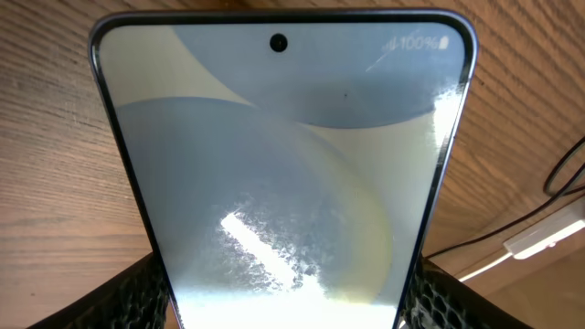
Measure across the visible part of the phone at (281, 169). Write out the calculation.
Real size ≈ 7.4 cm
Edge pixels: (126, 169), (445, 169)
Apparent size = 445 - 126 = 319 px
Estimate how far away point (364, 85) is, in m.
0.059
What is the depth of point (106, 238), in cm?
19.9
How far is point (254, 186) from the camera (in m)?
0.071
